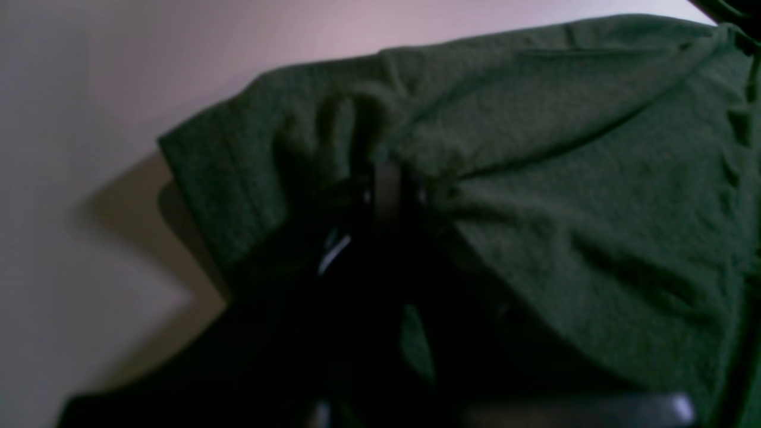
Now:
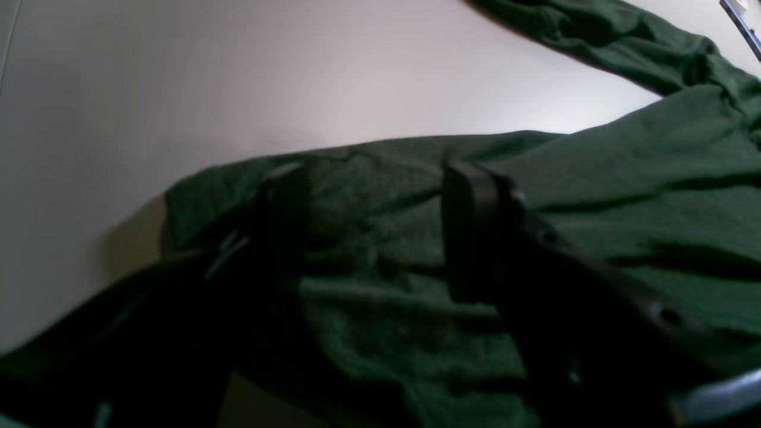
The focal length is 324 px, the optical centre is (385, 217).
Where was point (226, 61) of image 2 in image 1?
out of view
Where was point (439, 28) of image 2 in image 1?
out of view
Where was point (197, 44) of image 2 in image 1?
out of view
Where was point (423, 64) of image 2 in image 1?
out of view
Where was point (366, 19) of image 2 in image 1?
out of view
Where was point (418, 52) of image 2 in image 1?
out of view
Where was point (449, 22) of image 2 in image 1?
out of view
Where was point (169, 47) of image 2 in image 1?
out of view
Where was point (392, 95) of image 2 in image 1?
out of view
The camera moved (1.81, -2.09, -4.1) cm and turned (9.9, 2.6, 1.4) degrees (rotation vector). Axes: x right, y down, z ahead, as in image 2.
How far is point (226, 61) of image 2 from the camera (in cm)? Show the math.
Match in image 1: out of view, so can't triangulate
Depth by eye ~ 17.2 cm
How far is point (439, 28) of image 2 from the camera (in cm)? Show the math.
Match in image 1: out of view, so can't triangulate
Depth by eye ~ 22.4 cm
